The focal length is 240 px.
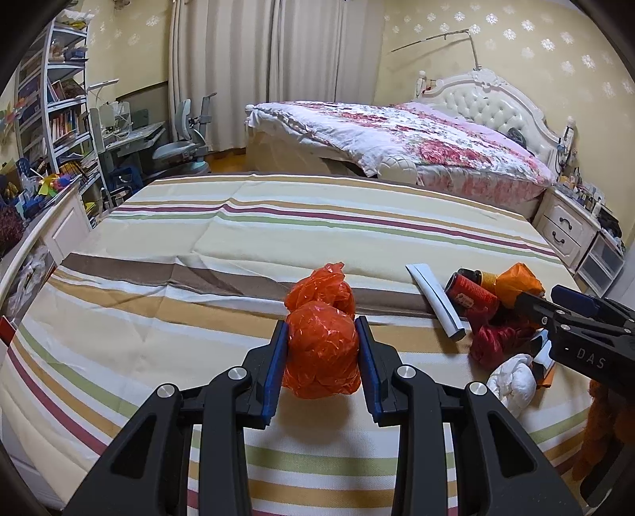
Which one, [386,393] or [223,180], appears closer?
[386,393]

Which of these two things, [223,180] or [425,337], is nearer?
[425,337]

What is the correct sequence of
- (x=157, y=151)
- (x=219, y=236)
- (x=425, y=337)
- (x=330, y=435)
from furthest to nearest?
1. (x=157, y=151)
2. (x=219, y=236)
3. (x=425, y=337)
4. (x=330, y=435)

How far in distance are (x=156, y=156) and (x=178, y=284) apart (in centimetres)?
212.6

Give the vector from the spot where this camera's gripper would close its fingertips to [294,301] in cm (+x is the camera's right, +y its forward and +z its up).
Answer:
(-1.4, 0.2, 1.6)

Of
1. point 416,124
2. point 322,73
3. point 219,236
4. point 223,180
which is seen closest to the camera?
point 219,236

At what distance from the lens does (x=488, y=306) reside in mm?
170

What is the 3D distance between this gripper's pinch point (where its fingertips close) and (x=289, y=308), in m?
0.021

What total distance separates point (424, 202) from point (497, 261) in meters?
0.148

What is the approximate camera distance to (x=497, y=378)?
0.121m

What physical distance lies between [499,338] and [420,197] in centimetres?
27.6

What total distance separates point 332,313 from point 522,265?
0.172 metres

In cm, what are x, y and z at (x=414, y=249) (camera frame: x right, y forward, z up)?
(10.3, 25.3, 1.8)

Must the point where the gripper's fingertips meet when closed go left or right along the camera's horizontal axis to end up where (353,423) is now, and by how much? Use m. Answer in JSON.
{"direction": "right", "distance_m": 0.020}

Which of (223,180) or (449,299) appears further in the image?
(223,180)

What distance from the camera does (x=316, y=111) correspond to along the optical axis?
103.2cm

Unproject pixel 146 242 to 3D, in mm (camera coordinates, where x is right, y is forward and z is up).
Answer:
(-211, 240, 29)

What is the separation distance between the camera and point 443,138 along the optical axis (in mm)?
864

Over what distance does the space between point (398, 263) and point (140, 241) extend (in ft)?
0.995

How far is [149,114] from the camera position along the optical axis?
67.90 inches

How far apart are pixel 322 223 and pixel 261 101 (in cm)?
262.9

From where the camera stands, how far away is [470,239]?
0.913 ft

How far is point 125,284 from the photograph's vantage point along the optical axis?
188mm

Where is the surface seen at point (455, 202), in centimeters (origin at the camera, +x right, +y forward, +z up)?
(23.0, 36.2, 10.9)

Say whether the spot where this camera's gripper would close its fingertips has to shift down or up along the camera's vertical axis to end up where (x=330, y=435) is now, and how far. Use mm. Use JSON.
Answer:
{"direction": "down", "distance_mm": 64}

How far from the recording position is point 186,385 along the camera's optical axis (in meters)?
0.130

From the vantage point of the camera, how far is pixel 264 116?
1.290m
